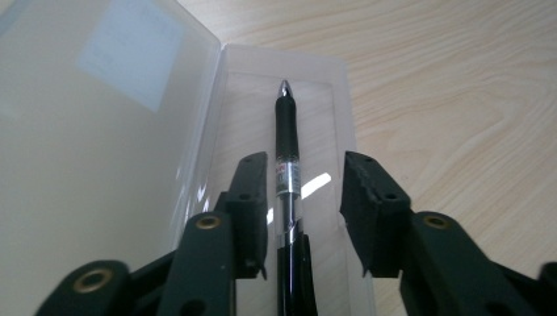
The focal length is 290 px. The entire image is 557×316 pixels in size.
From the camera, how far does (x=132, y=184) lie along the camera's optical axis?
0.331 ft

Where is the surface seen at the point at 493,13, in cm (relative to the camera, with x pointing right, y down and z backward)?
(20.1, -13.5, -26.6)

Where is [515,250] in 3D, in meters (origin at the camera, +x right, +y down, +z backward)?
(0.119, 0.046, -0.142)

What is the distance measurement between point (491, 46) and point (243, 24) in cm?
20.6

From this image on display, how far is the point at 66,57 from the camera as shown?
0.296ft

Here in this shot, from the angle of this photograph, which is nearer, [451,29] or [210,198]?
[210,198]

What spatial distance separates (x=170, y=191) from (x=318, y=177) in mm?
72

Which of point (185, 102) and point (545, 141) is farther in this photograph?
point (545, 141)

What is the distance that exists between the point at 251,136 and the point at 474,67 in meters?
0.186

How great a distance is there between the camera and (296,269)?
0.336 feet

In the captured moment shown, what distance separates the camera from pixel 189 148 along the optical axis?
0.419ft

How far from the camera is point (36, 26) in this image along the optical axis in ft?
0.280

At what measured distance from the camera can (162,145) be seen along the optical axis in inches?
4.49

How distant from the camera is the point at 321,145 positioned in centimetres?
15.8

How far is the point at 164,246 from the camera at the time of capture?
11.3 centimetres

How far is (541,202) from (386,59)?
0.127 meters

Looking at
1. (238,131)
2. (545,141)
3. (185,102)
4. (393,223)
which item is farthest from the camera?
(545,141)

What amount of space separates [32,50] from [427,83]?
0.212 metres

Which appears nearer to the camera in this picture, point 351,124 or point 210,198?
point 210,198

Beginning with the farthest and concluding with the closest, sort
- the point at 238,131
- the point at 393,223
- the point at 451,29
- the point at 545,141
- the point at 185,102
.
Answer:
the point at 451,29 → the point at 545,141 → the point at 238,131 → the point at 185,102 → the point at 393,223

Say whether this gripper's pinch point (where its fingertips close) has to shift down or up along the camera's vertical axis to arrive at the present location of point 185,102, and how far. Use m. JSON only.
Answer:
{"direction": "up", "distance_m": 0.033}

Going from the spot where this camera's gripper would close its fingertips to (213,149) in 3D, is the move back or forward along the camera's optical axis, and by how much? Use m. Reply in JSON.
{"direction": "forward", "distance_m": 0.033}

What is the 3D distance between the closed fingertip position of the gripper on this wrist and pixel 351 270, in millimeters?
49

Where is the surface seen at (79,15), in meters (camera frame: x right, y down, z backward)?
(-0.068, -0.049, -0.097)

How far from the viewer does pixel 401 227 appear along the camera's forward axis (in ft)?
0.239

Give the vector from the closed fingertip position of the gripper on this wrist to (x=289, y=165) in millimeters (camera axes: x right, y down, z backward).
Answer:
(-5, -4, -9)

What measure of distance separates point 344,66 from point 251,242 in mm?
154
